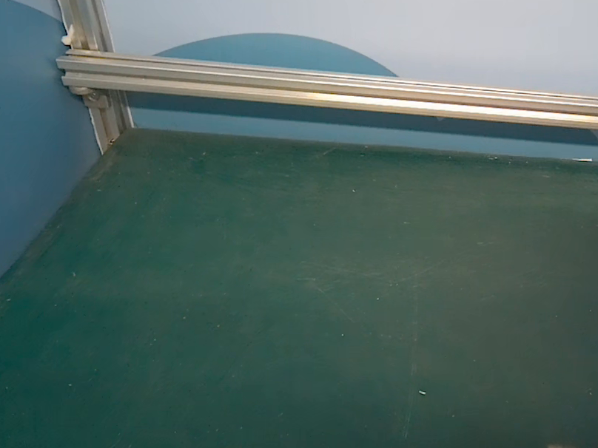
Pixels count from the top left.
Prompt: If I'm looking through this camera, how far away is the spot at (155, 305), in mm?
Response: Approx. 427 mm.

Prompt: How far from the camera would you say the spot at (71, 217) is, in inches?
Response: Approx. 20.0 in.

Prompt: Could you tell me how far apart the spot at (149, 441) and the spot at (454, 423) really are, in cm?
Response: Approx. 19.6 cm.

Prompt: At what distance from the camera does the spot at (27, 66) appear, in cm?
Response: Approx. 55.0 cm.

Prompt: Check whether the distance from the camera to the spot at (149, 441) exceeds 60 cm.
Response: No.

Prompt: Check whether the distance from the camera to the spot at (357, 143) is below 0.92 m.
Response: Yes.

